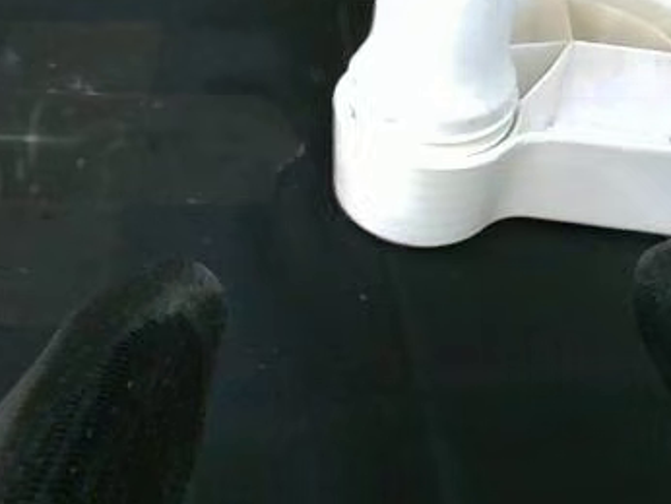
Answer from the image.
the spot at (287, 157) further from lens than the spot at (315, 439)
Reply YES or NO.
YES
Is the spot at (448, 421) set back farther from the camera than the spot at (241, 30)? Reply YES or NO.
NO
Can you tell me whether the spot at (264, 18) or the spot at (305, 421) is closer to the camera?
the spot at (305, 421)
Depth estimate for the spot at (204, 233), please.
24.9 centimetres
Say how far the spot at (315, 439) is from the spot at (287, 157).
10.6 centimetres
